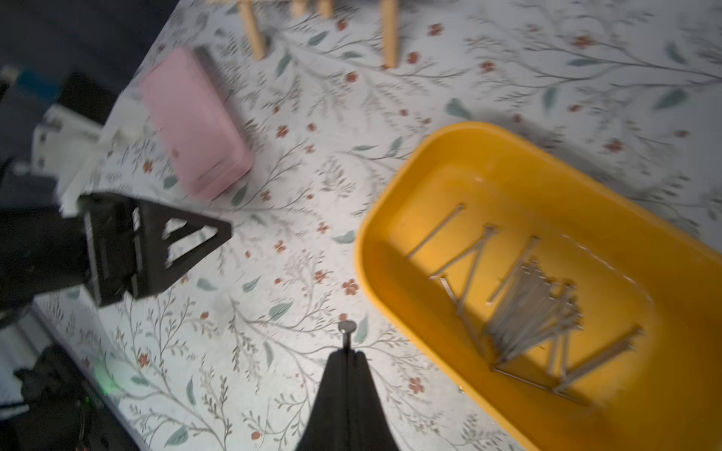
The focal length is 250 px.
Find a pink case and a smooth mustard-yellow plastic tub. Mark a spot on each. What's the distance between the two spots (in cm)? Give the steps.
Pink case: at (209, 152), depth ≈ 30.3 cm
Smooth mustard-yellow plastic tub: at (645, 274), depth ≈ 20.5 cm
Gap in the image plane ≈ 42.5 cm
Depth gap = 30.3 − 20.5 = 9.8 cm
Total distance = √(gap in the image plane² + depth gap²) = √(42.5² + 9.8²) = 43.6 cm
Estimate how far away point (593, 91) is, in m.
0.25
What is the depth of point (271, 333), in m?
0.28
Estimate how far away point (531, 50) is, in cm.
27.0
